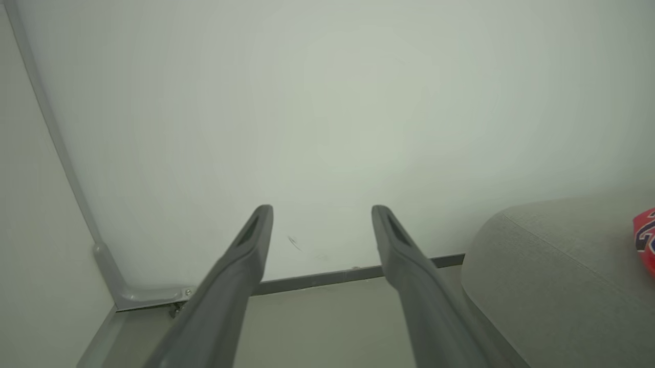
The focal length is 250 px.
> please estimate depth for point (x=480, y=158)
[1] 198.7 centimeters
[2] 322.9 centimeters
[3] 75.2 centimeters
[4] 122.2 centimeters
3
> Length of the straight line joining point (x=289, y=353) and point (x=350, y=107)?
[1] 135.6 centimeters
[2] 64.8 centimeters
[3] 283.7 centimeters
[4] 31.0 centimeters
2
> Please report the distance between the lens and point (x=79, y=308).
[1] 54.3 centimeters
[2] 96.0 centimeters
1
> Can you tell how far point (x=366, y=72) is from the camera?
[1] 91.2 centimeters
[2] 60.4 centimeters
2
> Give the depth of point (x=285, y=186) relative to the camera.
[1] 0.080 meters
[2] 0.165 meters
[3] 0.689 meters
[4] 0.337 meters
3
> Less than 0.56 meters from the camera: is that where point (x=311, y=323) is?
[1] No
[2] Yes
1
